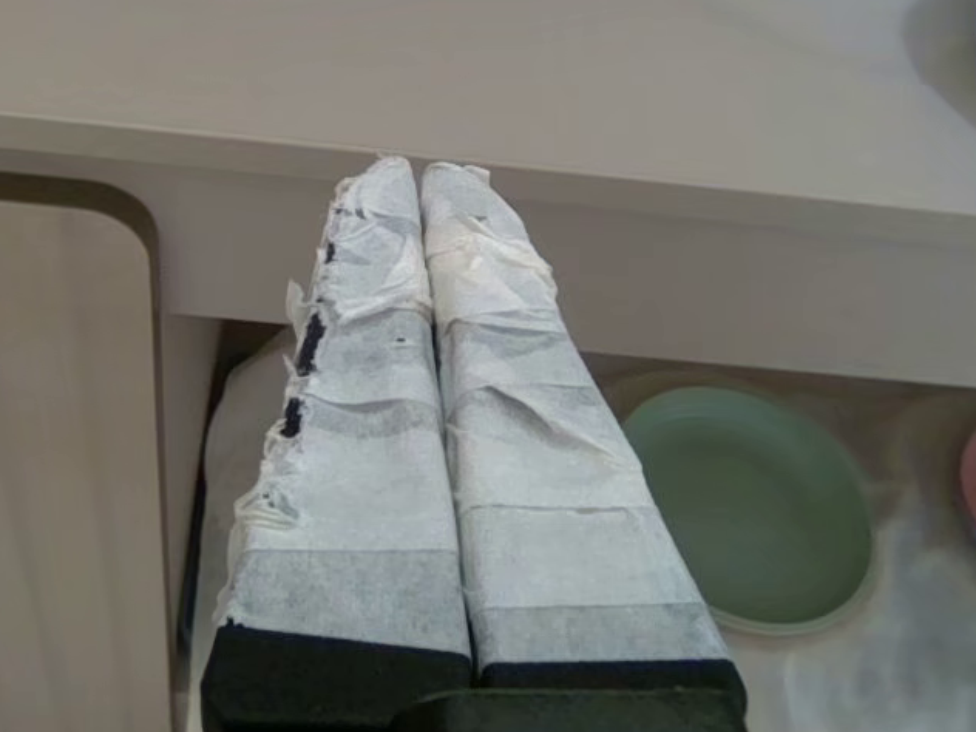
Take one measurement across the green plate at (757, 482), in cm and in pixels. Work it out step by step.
Physical size: about 19.0 cm
Opposite edges: (712, 384), (820, 619)
Size in pixels = sqrt((820 - 712)^2 + (619 - 384)^2) = 259 px
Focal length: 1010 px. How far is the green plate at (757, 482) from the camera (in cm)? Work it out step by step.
Distance = focal length * physical size / size in pixels = 1010 * 19.0 / 259 = 74.1 cm
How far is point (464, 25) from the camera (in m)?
0.418
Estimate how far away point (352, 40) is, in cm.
40.1
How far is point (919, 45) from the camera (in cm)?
44.9
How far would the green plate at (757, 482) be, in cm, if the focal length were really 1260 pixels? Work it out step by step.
Distance = focal length * physical size / size in pixels = 1260 * 19.0 / 259 = 92.4 cm
